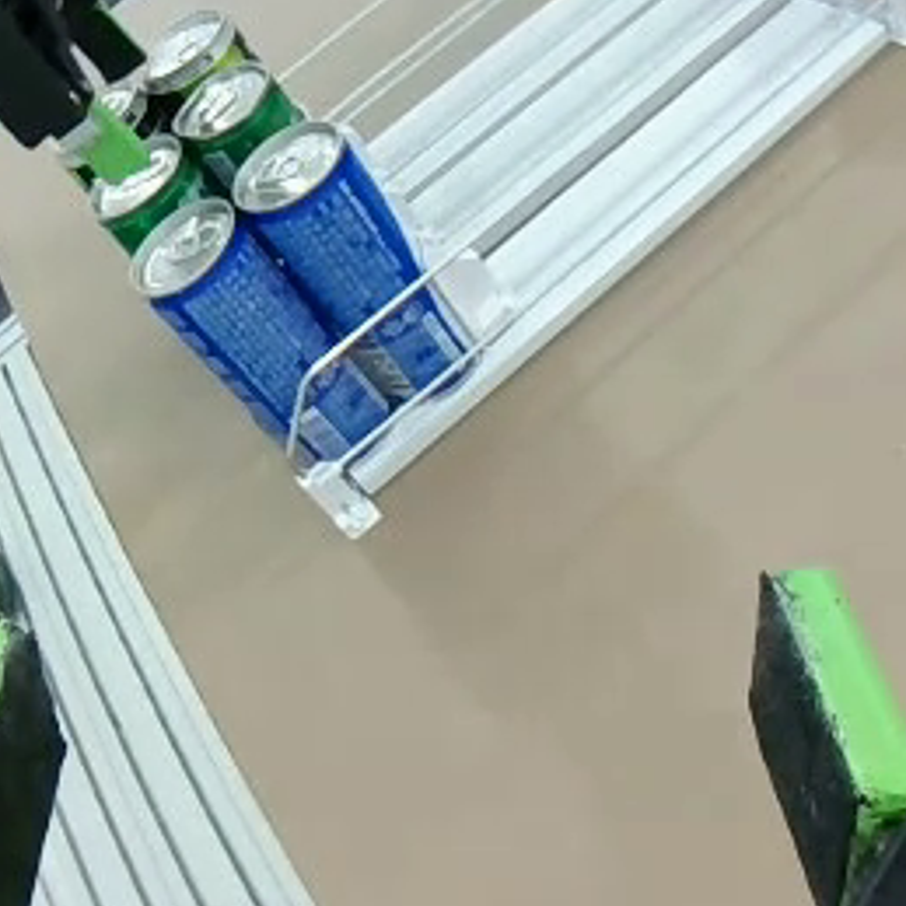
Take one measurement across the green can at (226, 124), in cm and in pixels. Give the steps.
Actual span: about 4.8 cm
Endpoints: (197, 153), (273, 80)
Apparent span = sqrt((273 - 197)^2 + (153 - 80)^2) = 105 px
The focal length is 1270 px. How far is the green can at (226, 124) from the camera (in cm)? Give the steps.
Depth = focal length * actual span / apparent span = 1270 * 4.8 / 105 = 58.1 cm
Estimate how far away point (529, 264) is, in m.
0.61
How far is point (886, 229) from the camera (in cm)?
53.2
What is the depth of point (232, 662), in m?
0.54
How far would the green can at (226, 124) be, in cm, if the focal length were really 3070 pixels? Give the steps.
Depth = focal length * actual span / apparent span = 3070 * 4.8 / 105 = 140.3 cm
